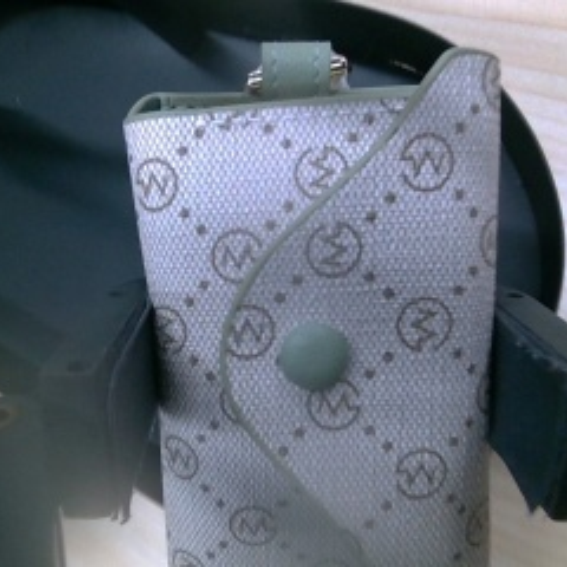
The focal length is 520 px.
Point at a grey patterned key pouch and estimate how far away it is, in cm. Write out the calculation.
Pixel: (315, 185)
Edge pixels: (154, 304), (492, 304)
Size in pixels = 492 - 154 = 338 px
Physical size ≈ 5.3 cm
Distance from the camera = focal length * physical size / size in pixels = 520 * 5.3 / 338 = 8.2 cm
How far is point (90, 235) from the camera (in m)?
0.202
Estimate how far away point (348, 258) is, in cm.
7.7
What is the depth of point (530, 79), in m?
0.146
